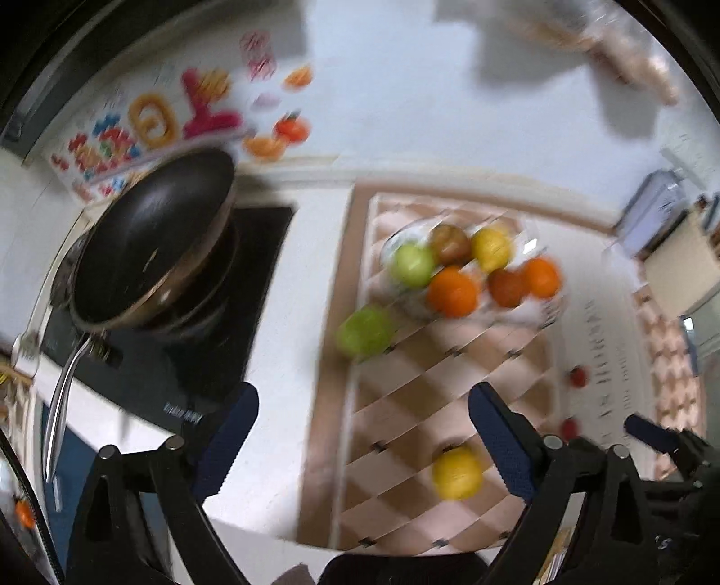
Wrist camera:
At what distance from the camera does the black cooktop at column 168, row 384 appear (centimeters)? Just the number. 31.0
Measure the width of the green apple at column 413, row 261 from the image. Report lengths in centimeters. Just the number. 5.2
the depth at the green apple at column 413, row 261 (centimeters)? Just the number. 32.1
Need depth of the lemon at column 456, row 470 from the camera. Report lengths in centimeters. Just the number. 22.2
how far apart the lemon at column 456, row 470 and the black cooktop at column 168, row 384
Report lengths in centimeters. Just the number. 37.7
